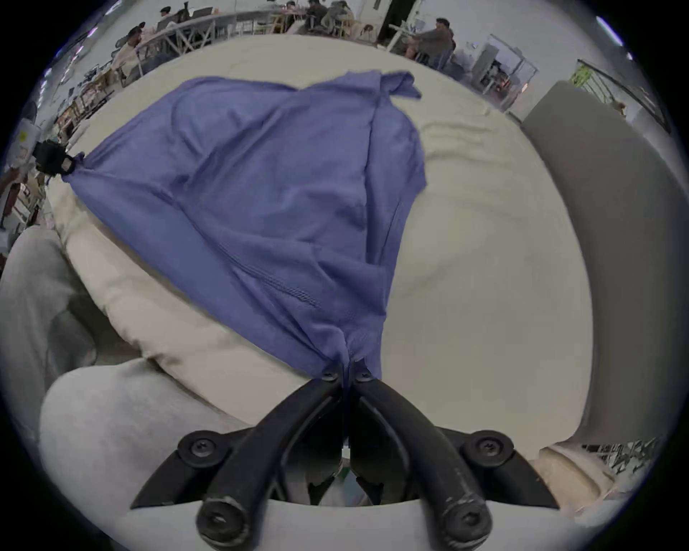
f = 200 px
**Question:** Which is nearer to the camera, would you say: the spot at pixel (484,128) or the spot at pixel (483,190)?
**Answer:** spot at pixel (483,190)

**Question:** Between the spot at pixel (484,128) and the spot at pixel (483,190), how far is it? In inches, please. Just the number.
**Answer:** 13.4

